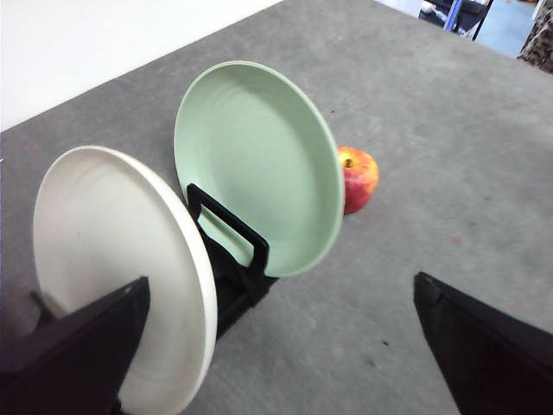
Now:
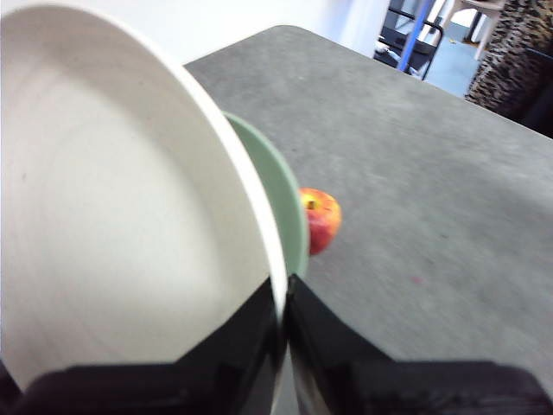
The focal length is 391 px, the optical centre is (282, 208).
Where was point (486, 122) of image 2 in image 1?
[538, 81]
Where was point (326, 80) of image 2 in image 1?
[366, 40]
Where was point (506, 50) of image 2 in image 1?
out of view
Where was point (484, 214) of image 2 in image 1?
[531, 177]
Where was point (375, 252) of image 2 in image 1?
[414, 212]
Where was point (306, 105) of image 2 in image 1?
[345, 65]
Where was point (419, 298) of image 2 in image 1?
[458, 258]
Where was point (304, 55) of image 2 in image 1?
[344, 15]
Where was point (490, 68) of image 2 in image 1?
[546, 27]
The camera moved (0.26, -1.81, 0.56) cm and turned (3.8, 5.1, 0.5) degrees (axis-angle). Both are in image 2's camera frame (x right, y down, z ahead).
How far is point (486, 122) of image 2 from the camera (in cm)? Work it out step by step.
In image 1: (538, 81)
Lens distortion: small
Without the rotation = (538, 81) rotated by (-3.8, -5.1, -0.5) degrees = (486, 113)
Shift in y = 113 - 122 = -9 px, too small to triangulate
Depth by eye ~ 72.8 cm
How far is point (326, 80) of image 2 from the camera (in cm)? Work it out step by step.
In image 1: (366, 40)
Lens distortion: small
Without the rotation = (366, 40) rotated by (-3.8, -5.1, -0.5) degrees = (327, 72)
Shift in y = 72 - 80 = -8 px, too small to triangulate
Depth by eye ~ 76.0 cm
